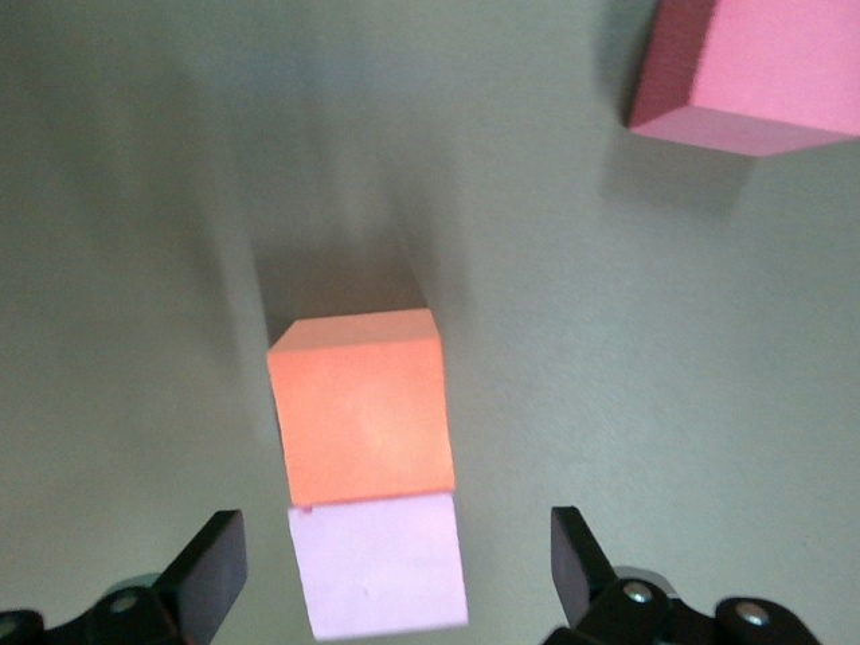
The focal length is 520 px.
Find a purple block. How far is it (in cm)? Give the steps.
Pixel: (380, 570)
Opposite edges: (301, 575), (460, 558)
Size in pixels = sqrt((460 - 301)**2 + (575 - 558)**2) = 160 px
Physical size ~ 6.1 cm
Depth = focal length * physical size / size in pixels = 520 * 6.1 / 160 = 19.8 cm
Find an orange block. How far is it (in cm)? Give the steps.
Pixel: (356, 379)
Opposite edges: (279, 415), (443, 398)
Size in pixels = sqrt((443 - 279)**2 + (415 - 398)**2) = 165 px
Physical size ~ 5.8 cm
Depth = focal length * physical size / size in pixels = 520 * 5.8 / 165 = 18.3 cm
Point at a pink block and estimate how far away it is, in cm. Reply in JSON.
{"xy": [747, 77], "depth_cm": 16.4}
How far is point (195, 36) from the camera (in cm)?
21.7
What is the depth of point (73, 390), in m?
0.25
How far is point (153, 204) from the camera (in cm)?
23.0
